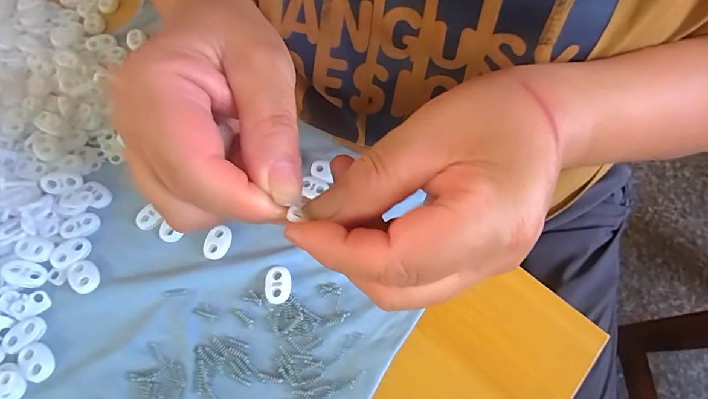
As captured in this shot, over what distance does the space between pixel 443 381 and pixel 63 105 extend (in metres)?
0.302

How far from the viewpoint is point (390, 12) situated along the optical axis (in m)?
0.191

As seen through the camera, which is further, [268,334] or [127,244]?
[127,244]

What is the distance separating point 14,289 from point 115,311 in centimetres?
6.1

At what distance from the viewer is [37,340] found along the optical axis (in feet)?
0.715

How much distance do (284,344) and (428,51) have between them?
0.585 feet

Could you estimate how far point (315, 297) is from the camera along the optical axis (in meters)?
0.227

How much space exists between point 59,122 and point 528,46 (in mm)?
290

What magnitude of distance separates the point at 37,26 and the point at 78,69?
0.081m

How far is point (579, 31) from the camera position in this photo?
0.546 feet

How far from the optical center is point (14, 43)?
0.307 meters

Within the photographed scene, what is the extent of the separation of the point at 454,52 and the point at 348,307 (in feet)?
0.498

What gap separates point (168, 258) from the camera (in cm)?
23.9

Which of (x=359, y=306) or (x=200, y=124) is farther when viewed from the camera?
(x=359, y=306)

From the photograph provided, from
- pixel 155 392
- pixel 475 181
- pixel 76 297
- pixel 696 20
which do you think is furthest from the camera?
pixel 76 297

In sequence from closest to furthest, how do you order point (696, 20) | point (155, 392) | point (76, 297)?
1. point (696, 20)
2. point (155, 392)
3. point (76, 297)

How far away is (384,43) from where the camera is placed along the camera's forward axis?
204 millimetres

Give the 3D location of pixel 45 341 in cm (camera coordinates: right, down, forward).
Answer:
(-17.8, 8.2, 21.9)

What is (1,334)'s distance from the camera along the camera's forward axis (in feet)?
0.714

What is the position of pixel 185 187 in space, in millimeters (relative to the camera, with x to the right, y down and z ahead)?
(-56, -4, 126)

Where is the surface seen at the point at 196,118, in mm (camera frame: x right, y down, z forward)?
(-54, -27, 129)

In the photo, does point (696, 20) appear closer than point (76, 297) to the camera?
Yes

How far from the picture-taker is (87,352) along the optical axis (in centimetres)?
21.7
